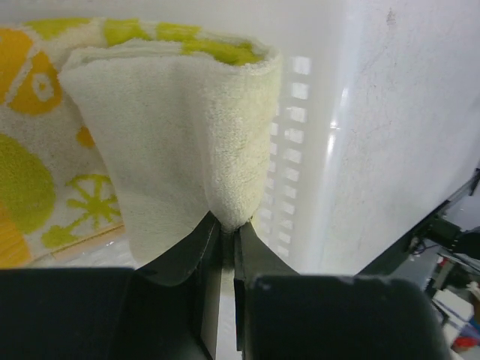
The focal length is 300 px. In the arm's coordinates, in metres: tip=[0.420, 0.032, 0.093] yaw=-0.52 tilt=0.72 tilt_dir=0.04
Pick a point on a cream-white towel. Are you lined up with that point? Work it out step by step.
Cream-white towel: at (177, 123)
Spot straight below the gripper: (169, 165)
Offset right in the image ≈ -0.012 m (measured parallel to the ground, though from here the point appears right of the landing spot)
Offset up in the image ≈ 0.046 m
Image right, in the arm's axes = (cos(yaw), sin(yaw)) = (cos(-0.52), sin(-0.52)) = (0.868, -0.497)
Image up, in the arm's axes = (-sin(yaw), cos(yaw)) = (0.497, 0.868)
Move = offset right × image right + offset up × image up = -0.012 × (0.868, -0.497) + 0.046 × (0.497, 0.868) = (0.012, 0.046) m
New position = tip + move = (0.420, 0.032) + (0.012, 0.046) = (0.432, 0.078) m
Distance to move = √(0.012² + 0.046²) = 0.048 m
Lined up (within 0.02 m)? 0.048 ≥ 0.02, so no
